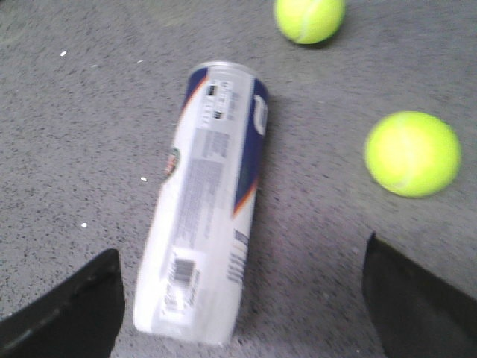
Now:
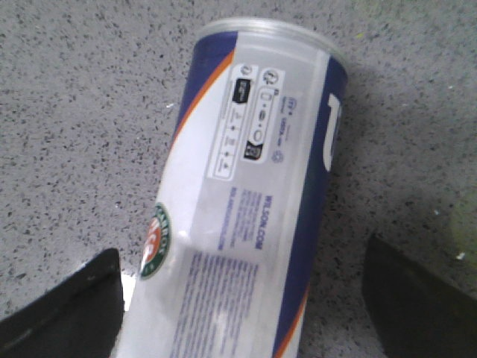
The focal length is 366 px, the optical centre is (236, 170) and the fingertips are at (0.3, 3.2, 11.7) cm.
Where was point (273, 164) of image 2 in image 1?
[228, 120]
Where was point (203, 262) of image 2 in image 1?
[196, 162]
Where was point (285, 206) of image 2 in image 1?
[236, 139]
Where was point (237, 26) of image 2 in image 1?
[208, 65]
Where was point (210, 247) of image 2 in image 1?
[199, 156]
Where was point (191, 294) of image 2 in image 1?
[190, 176]
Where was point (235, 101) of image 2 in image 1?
[208, 95]
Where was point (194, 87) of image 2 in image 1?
[189, 92]
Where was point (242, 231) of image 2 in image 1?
[215, 149]
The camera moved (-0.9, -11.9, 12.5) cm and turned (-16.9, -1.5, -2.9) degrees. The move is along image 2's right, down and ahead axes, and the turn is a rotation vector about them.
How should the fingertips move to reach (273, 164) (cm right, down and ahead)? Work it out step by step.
In image 1: (228, 120)
Lens distortion: small
Corrected for the turn = (228, 120) rotated by (16.9, 1.5, 2.9) degrees = (243, 2)
Disparity in y = 2 - 164 = -162 px
Pixels from centre = 2 - 170 = -168 px
Depth = (focal length * move down - pixels from centre * move ahead) / disparity = (366 * (-11.9) - (-168) * 12.5) / (-162) = (-4355.4 - (-2100)) / (-162) = -2255.4 / (-162) = 13.9 cm
Right of the camera = (x - centre x) * depth / focal length = (273 - 236) * 13.9 / 366 = 1.4 cm
Down from the camera = (y - centre y) * depth / focal length = (164 - 170) * 13.9 / 366 = -0.2 cm
From the fingertips = (right, down, depth) - fingertips = (1.4, -0.2, 13.9) - (0.3, 3.2, 11.7) = (1.1, -3.4, 2.2) cm
Between the fingers? no
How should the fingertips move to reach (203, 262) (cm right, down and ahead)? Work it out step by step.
In image 1: (196, 162)
Lens distortion: small
Corrected for the turn = (196, 162) rotated by (16.9, 1.5, 2.9) degrees = (207, 48)
Disparity in y = 48 - 262 = -214 px
Pixels from centre = 48 - 170 = -122 px
Depth = (focal length * move down - pixels from centre * move ahead) / disparity = (366 * (-11.9) - (-122) * 12.5) / (-214) = (-4355.4 - (-1525)) / (-214) = -2830.4 / (-214) = 13.2 cm
Right of the camera = (x - centre x) * depth / focal length = (203 - 236) * 13.2 / 366 = -1.2 cm
Down from the camera = (y - centre y) * depth / focal length = (262 - 170) * 13.2 / 366 = 3.3 cm
From the fingertips = (right, down, depth) - fingertips = (-1.2, 3.3, 13.2) - (0.3, 3.2, 11.7) = (-1.5, 0.1, 1.5) cm
Between the fingers? maybe
